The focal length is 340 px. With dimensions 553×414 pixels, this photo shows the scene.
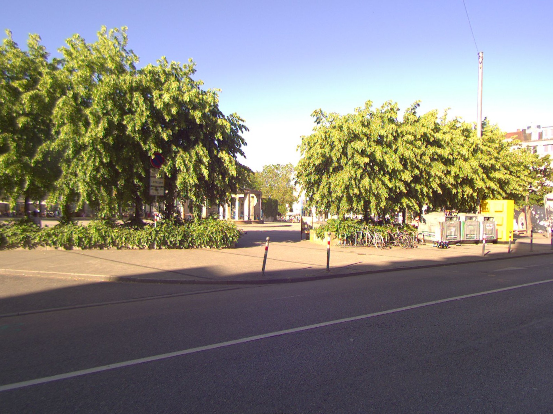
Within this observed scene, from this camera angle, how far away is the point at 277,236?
756 inches

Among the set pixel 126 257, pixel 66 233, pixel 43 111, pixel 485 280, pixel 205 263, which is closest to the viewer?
pixel 485 280

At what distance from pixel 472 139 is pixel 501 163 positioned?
3.58 meters

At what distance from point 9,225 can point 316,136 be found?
1324 cm

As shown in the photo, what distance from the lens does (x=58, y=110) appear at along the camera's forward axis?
1144 cm

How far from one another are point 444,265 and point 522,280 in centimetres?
320

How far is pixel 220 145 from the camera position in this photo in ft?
47.9

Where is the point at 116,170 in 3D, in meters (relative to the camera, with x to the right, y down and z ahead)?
(-6.11, -1.35, 13.12)

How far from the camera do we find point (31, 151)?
11921 mm

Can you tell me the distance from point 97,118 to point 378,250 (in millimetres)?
11381

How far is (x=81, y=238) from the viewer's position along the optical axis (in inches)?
508

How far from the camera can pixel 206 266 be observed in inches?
374

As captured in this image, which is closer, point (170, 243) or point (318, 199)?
point (170, 243)

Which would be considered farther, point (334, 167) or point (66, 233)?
point (334, 167)

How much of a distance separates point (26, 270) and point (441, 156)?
1857 centimetres

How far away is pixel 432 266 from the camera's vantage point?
34.1 ft

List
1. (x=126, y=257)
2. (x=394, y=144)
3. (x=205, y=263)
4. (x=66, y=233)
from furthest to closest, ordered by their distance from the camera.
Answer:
(x=394, y=144) → (x=66, y=233) → (x=126, y=257) → (x=205, y=263)

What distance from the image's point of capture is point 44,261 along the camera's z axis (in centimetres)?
964

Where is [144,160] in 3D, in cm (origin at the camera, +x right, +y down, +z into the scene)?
(-507, -172, 1317)

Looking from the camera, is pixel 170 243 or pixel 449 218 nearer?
pixel 170 243

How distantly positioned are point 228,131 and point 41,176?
23.9ft

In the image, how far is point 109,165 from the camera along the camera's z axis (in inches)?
488

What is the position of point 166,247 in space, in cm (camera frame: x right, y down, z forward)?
(-423, 152, 1315)
